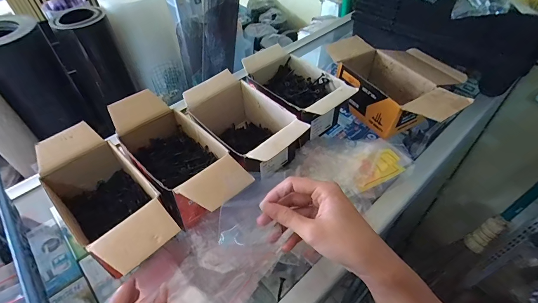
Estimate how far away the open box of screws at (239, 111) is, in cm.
41.0
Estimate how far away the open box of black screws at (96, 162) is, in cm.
34.2
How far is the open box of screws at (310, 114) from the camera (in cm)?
45.5
